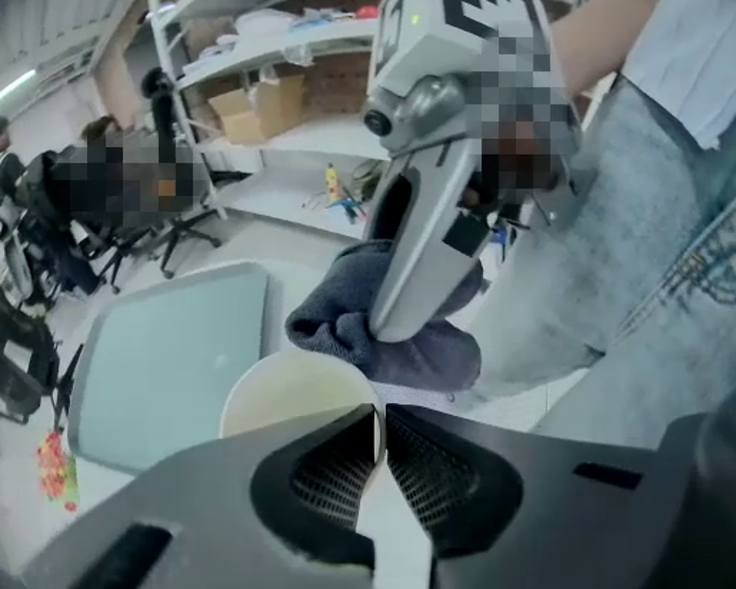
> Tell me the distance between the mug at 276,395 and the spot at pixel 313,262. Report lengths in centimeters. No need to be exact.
About 111 centimeters.
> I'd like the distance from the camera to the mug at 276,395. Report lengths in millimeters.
About 121 millimeters.
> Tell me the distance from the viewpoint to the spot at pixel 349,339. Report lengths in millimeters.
About 103 millimeters.
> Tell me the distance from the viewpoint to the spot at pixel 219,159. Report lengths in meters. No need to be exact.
About 1.80 meters.
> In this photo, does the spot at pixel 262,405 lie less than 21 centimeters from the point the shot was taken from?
Yes.
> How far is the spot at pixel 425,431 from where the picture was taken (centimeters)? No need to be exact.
About 7 centimeters.
